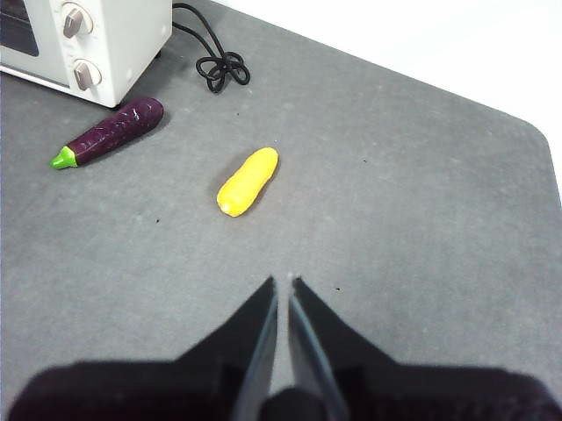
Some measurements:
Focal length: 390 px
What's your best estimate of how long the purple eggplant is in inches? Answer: 6.5 inches
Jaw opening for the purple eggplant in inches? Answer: 1.6 inches
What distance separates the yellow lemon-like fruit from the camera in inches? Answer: 20.5 inches
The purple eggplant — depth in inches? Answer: 20.5 inches
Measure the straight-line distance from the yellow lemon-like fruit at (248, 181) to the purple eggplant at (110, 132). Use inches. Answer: 7.5 inches
